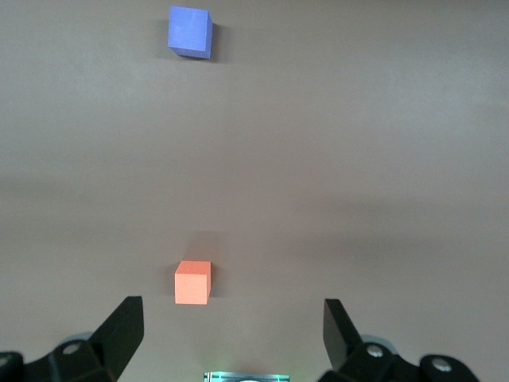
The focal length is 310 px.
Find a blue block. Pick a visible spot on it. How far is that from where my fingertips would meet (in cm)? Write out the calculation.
Where the fingertips would meet: pixel (236, 304), depth ≈ 16.4 cm
Blue block: pixel (189, 24), depth ≈ 48.1 cm
Ahead = object depth − fingertip depth = 48.1 − 16.4 = 31.7 cm
Right of the fingertips ≈ -9.4 cm
Down from the fingertips ≈ -32.4 cm
Straight-line distance = √(ahead² + right² + down²) = √(31.7² + (-9.4)² + (-32.4)²) = 46.3 cm
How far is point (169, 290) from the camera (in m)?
0.646
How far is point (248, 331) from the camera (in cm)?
67.2
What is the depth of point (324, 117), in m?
0.573
